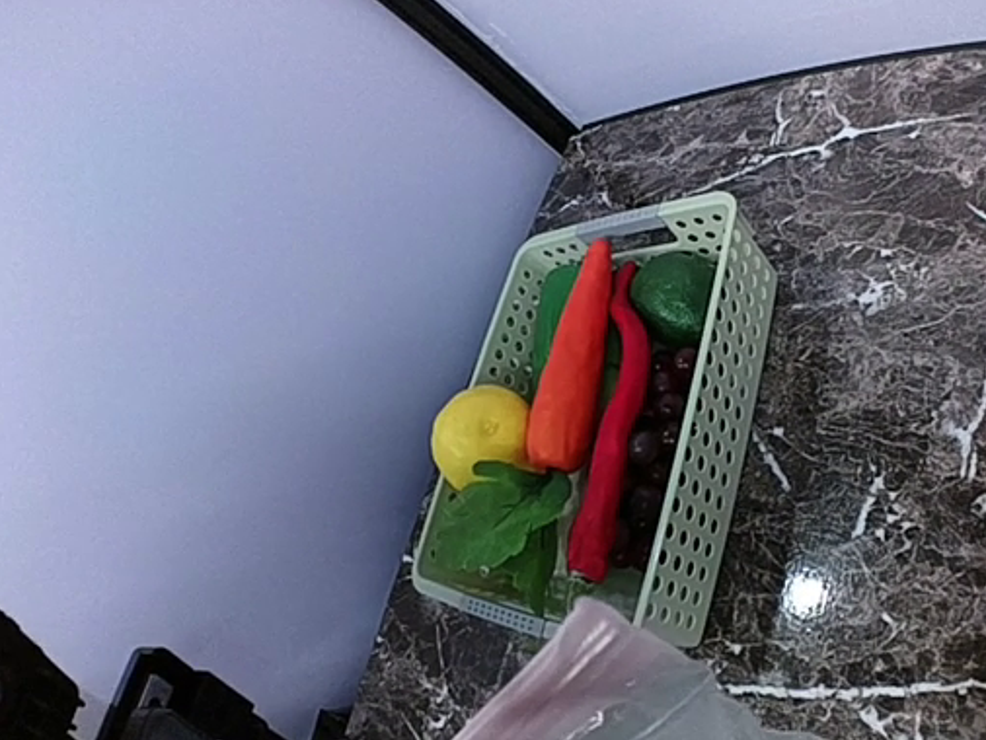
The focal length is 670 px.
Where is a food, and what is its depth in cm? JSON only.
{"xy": [558, 433], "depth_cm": 41.4}
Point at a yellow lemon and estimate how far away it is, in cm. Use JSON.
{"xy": [480, 425], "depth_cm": 42.9}
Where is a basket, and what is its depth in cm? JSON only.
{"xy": [667, 598], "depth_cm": 35.7}
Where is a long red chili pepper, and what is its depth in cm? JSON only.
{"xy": [593, 532], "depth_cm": 37.2}
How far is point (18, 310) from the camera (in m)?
0.40
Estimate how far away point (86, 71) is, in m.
0.40
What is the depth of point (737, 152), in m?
0.54
